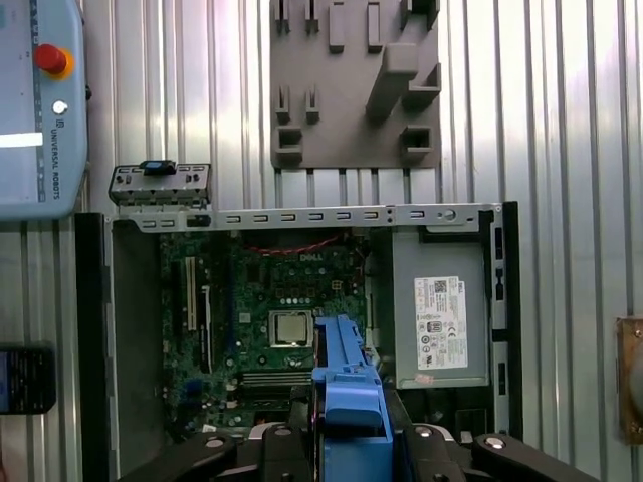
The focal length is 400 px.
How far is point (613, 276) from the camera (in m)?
0.497
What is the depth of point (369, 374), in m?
0.149
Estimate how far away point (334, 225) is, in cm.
31.8
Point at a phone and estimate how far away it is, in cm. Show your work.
Position in the image: (27, 367)
Edges: (28, 346), (28, 414)
Size in pixels = 414 - 346 = 68 px
True size ≈ 8.1 cm
Distance from the camera = focal length · true size / size in pixels = 400 · 8.1 / 68 = 47.6 cm
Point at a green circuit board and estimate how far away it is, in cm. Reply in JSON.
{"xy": [242, 303], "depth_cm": 47.2}
